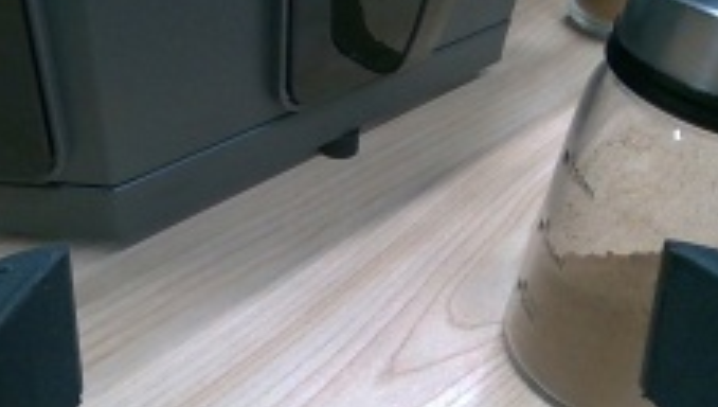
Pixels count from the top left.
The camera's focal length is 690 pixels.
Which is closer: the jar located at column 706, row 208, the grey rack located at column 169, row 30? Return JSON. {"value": "jar"}
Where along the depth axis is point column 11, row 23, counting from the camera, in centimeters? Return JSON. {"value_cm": 10.0}
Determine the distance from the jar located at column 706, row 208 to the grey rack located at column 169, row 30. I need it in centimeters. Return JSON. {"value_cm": 8.3}
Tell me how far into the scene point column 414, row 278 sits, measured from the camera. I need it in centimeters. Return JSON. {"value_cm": 13.6}
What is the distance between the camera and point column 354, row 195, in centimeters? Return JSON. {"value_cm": 15.7}
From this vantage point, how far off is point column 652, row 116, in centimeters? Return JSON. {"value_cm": 8.6}
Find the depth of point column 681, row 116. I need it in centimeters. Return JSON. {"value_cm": 8.4}
